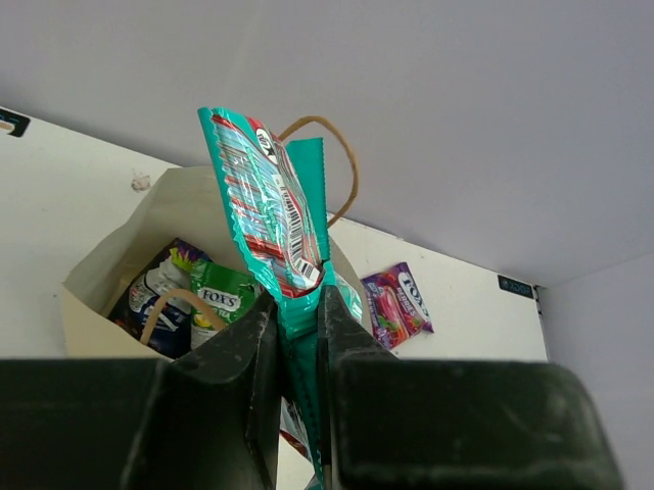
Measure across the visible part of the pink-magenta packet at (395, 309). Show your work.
Real span ≈ 11.3 cm
Endpoints: (381, 273), (406, 338)
Span in pixels = sqrt((406 - 381)^2 + (338 - 273)^2) = 70 px
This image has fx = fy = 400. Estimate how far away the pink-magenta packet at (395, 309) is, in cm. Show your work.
Depth = focal length * real span / span in pixels = 400 * 11.3 / 70 = 64.6 cm
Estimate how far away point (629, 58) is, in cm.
41.9
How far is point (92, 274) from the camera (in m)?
0.27
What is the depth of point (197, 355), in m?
0.08
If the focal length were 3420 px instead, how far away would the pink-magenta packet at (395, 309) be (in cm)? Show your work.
Depth = focal length * real span / span in pixels = 3420 * 11.3 / 70 = 552.1 cm
